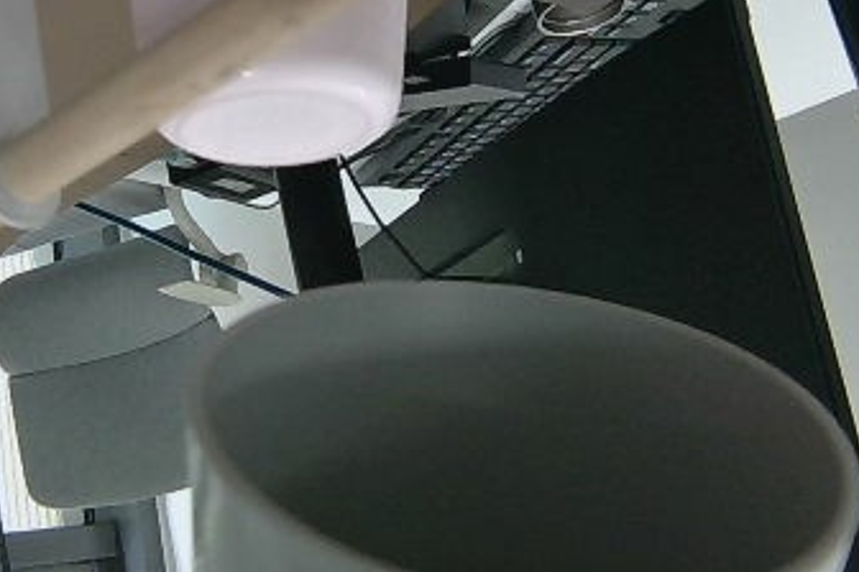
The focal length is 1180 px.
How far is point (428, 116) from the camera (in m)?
0.937
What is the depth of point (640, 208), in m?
0.585
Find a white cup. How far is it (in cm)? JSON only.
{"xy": [522, 534], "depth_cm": 13.4}
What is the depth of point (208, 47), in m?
0.202
